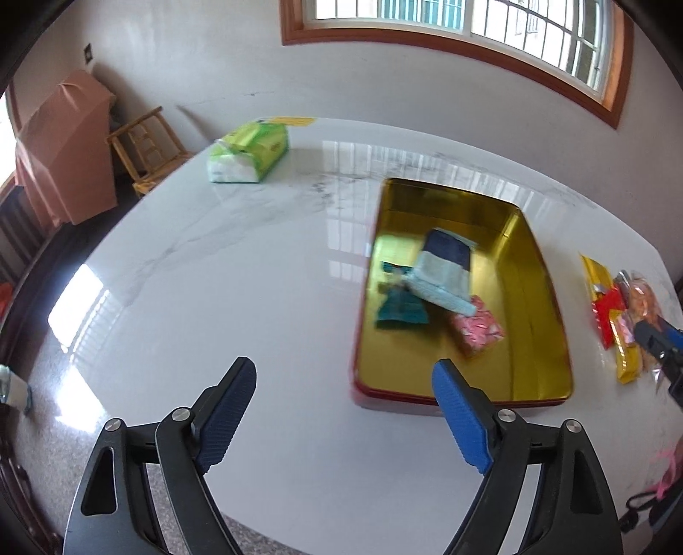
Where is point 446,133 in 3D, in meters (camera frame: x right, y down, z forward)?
(0.441, -0.658, 0.910)

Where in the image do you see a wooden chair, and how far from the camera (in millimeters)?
[145,144], 1018 millimeters

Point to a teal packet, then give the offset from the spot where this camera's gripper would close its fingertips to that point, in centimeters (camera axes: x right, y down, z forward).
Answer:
(401, 311), offset (4.9, -1.5, 8.6)

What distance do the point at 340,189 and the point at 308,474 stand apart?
335 mm

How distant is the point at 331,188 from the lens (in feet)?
1.144

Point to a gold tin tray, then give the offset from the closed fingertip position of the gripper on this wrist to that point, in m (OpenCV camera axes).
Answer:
(542, 306), offset (0.191, -0.017, 0.067)

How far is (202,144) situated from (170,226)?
1.371m

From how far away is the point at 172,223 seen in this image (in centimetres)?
31.5

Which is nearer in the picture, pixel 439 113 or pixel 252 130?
pixel 252 130

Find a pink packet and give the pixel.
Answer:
(476, 331)

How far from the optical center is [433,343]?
0.213 m

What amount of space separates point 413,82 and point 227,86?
35.40 inches

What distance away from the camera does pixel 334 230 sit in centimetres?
29.6

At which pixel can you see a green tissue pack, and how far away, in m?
[248,154], 0.333 m

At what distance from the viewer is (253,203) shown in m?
0.331

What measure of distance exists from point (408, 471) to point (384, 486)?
20 mm

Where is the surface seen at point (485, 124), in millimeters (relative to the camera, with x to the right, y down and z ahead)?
(591, -680, 809)

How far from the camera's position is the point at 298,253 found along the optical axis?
0.274 meters

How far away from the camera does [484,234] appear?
0.294 m

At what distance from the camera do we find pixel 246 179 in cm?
35.5

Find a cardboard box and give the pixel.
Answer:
(63, 149)

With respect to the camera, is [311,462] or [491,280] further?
[491,280]

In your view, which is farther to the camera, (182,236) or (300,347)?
(182,236)
